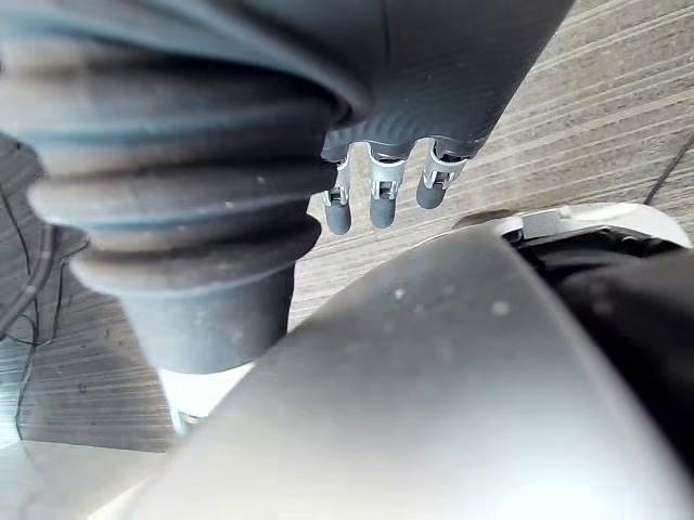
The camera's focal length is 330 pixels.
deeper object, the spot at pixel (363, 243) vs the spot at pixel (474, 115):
The spot at pixel (363, 243)
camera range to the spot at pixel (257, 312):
0.069 metres
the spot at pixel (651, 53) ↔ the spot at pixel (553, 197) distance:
0.224 metres
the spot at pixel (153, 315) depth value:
0.071 metres
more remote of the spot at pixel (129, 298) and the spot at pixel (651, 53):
The spot at pixel (651, 53)
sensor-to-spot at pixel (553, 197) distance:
0.536 metres
